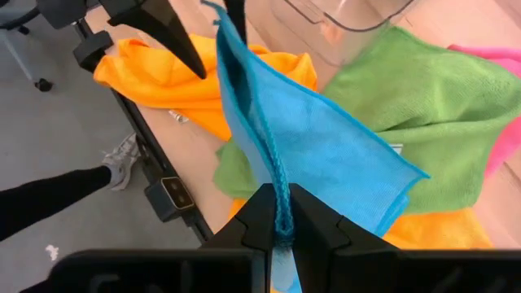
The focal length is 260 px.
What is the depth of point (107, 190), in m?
1.262
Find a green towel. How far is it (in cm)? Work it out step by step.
Location: (435, 98)
Edges: (333, 79), (487, 156)
Span in pixels = √((487 - 333)² + (156 - 79)²) = 172 px
Actual span ≈ 18.7 cm
Depth = focal length × actual span / span in pixels = 260 × 18.7 / 172 = 28.3 cm
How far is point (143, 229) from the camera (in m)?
1.214
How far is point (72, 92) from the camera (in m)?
1.335
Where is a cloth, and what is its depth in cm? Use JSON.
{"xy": [145, 72], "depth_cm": 32.1}
